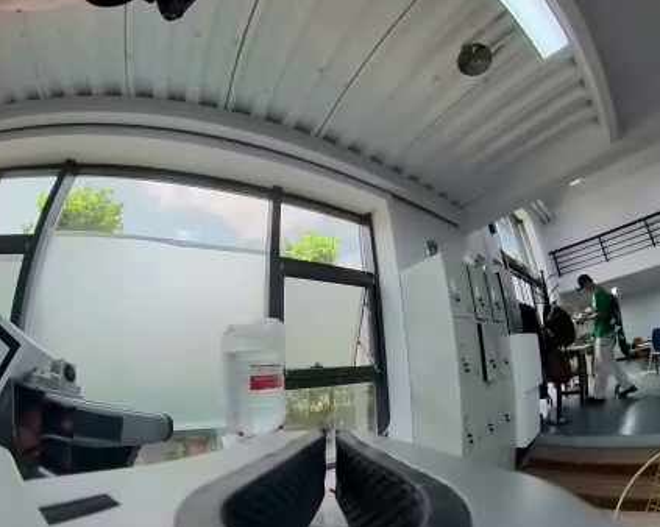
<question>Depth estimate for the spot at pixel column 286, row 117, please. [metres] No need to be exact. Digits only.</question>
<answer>1.68</answer>
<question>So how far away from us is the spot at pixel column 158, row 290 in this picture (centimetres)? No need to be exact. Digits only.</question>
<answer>131</answer>
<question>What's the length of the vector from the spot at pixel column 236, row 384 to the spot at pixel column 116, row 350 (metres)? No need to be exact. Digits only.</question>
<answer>0.98</answer>
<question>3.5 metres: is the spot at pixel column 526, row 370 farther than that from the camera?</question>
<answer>No</answer>
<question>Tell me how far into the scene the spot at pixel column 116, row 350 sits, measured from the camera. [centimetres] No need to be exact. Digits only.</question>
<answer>106</answer>
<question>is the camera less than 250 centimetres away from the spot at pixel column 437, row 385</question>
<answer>Yes</answer>
